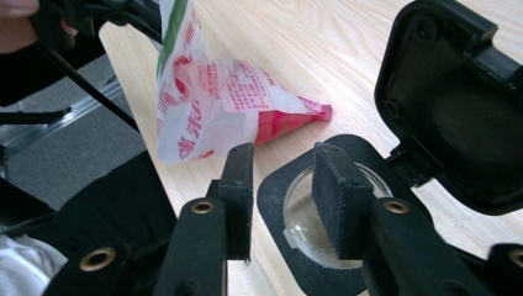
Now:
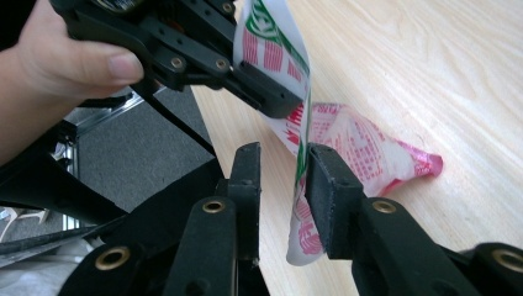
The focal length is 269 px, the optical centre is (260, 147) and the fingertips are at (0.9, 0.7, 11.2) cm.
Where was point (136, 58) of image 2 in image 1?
out of view
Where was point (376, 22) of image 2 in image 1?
[281, 3]
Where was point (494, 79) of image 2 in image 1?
[370, 40]
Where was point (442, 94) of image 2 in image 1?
[332, 55]
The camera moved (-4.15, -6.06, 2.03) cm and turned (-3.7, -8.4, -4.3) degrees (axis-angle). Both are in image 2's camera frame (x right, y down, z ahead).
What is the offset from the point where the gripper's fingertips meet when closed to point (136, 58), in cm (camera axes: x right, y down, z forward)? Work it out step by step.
In image 1: out of view, so can't triangulate
Depth by eye ≈ 13.8 cm
Right of the camera = (x − centre x) × depth ÷ focal length = (136 − 260) × 13.8 ÷ 269 = -6.4 cm
Down from the camera = (y − centre y) × depth ÷ focal length = (58 − 147) × 13.8 ÷ 269 = -4.6 cm
From the fingertips = (right, down, depth) − fingertips = (-6.4, -4.6, 13.8) − (0.9, 0.7, 11.2) = (-7.3, -5.3, 2.6) cm
Between the fingers? no
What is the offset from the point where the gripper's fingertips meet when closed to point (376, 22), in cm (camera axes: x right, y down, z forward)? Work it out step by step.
In image 1: (281, 3)
Lens distortion: small
Without the rotation = (281, 3) rotated by (3.7, 8.4, 4.3) degrees = (335, -21)
Disparity in y = -21 − 22 = -43 px
Pixels from centre = -21 − 147 = -168 px
Depth = (focal length × move down − pixels from centre × move ahead) ÷ disparity = (269 × (-6.06) − (-168) × 2.03) ÷ (-43) = (-1630.14 − (-341.04)) ÷ (-43) = -1289.1 ÷ (-43) = 30.0 cm
Right of the camera ≈ 13.0 cm
Down from the camera ≈ -14.1 cm
From the fingertips = (right, down, depth) − fingertips = (13.0, -14.1, 30.0) − (0.9, 0.7, 11.2) = (12.1, -14.8, 18.8) cm
Between the fingers? no
